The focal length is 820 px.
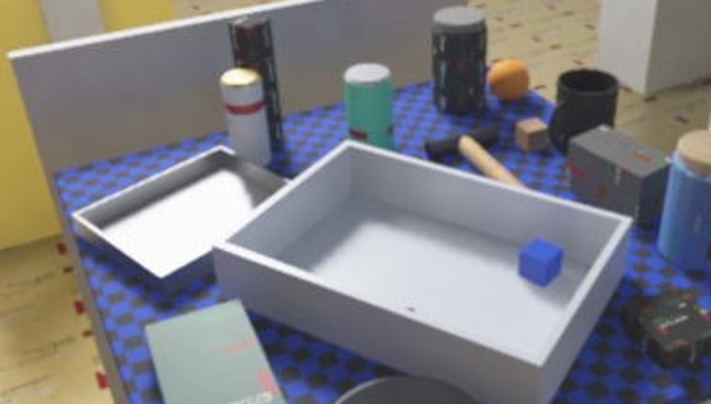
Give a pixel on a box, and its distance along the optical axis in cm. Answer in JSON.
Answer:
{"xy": [617, 174], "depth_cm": 99.0}

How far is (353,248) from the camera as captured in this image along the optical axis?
99.6cm

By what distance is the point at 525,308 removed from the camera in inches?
34.78

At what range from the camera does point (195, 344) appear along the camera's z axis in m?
0.82

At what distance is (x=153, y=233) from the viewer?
3.442 ft

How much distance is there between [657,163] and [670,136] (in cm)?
191.2

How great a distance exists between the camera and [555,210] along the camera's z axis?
36.64 inches

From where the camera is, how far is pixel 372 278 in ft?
3.10

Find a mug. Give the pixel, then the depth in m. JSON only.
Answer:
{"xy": [581, 106], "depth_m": 1.104}

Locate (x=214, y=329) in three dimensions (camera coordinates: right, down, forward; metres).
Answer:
(-0.139, 0.127, 0.833)

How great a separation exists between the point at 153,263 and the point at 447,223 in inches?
14.06

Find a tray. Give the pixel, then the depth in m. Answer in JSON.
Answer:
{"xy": [178, 218], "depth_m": 1.075}

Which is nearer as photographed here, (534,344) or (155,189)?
(534,344)

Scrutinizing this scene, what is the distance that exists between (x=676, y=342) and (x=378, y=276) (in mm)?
333

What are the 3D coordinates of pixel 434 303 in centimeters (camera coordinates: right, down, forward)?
(8.7, 11.1, 90.1)

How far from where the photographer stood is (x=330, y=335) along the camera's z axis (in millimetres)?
857

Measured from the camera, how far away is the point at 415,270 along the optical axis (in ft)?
3.12

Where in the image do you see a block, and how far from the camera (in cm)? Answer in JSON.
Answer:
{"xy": [540, 263], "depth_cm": 89.6}

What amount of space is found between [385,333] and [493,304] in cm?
14.9
